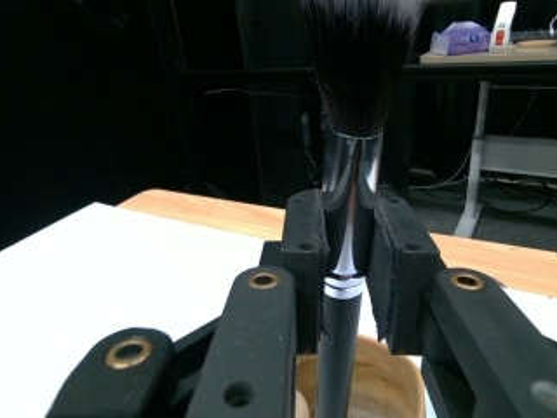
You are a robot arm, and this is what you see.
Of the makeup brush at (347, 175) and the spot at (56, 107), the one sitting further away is the spot at (56, 107).
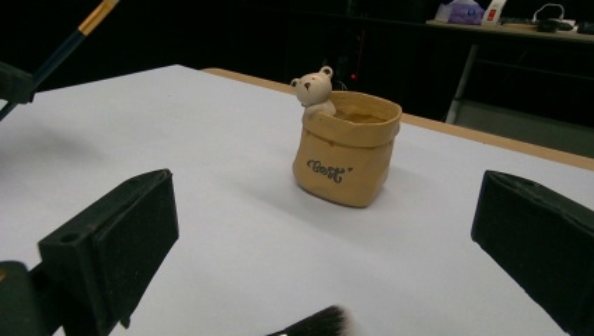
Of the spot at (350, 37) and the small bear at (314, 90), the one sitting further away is the spot at (350, 37).
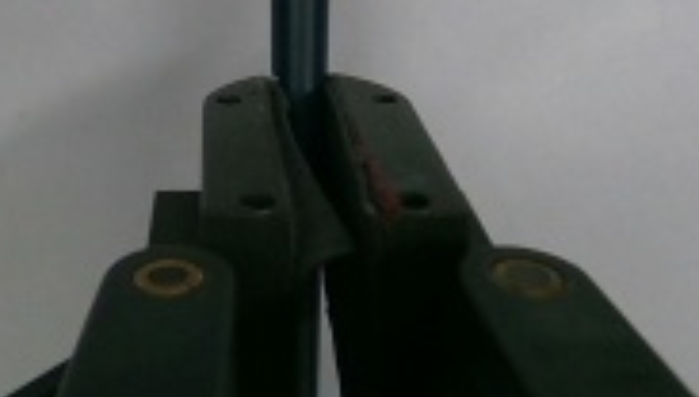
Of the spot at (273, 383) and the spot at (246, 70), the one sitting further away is the spot at (246, 70).
